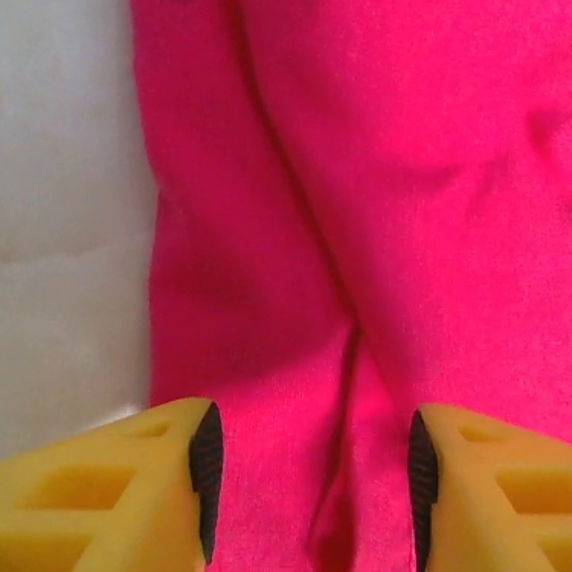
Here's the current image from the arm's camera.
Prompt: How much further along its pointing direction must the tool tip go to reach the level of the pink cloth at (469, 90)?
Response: It's 3.4 cm.

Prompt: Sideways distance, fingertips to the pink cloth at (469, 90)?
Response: Estimate: 2.6 cm right.

